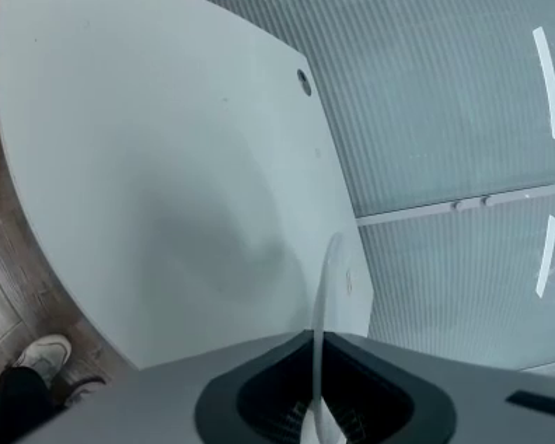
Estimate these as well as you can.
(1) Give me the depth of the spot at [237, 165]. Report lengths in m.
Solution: 0.226 m
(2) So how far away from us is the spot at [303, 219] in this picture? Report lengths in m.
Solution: 0.334 m
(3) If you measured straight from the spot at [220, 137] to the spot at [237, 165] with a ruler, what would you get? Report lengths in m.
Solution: 0.034 m
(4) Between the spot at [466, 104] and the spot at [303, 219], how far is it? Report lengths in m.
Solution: 0.565 m
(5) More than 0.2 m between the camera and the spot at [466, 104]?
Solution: Yes
